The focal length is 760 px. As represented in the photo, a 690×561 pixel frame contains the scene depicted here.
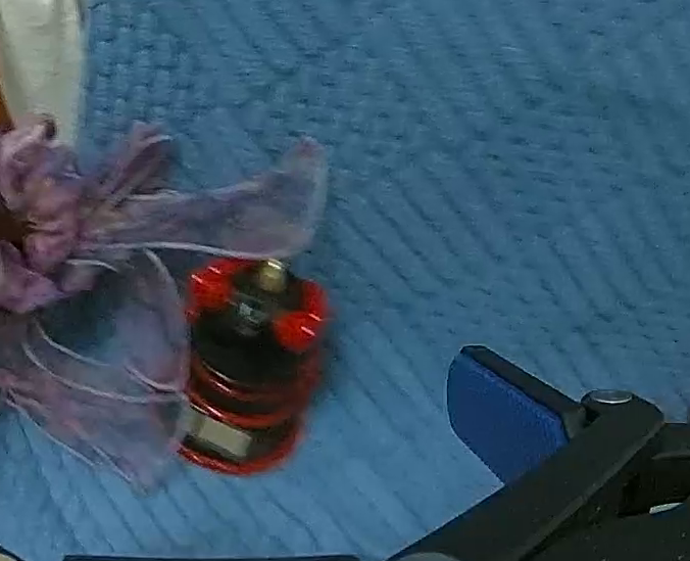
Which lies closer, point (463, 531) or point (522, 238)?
point (463, 531)

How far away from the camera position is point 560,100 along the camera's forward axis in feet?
1.013

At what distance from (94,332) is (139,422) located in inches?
2.06

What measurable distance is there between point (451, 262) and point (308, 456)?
11.5cm

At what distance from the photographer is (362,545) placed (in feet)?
1.117

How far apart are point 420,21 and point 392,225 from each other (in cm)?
9.5

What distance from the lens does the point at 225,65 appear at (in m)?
0.302

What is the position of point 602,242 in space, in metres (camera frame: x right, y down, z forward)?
(0.120, -0.015, 0.339)

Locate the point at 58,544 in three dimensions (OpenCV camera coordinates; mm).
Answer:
(-115, 113, 289)

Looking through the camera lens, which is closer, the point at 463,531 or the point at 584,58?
the point at 463,531

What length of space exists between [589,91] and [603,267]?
0.085 metres

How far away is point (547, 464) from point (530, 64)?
0.797 feet

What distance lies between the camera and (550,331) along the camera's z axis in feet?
1.213

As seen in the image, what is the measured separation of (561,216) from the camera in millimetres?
339

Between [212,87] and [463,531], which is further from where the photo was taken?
[212,87]

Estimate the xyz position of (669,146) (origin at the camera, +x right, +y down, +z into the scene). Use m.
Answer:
(0.142, -0.053, 0.304)

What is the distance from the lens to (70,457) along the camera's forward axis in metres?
0.319

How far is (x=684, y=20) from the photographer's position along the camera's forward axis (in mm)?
274

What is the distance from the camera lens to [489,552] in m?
0.071

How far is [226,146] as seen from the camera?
0.325m

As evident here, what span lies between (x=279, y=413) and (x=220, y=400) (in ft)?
0.090
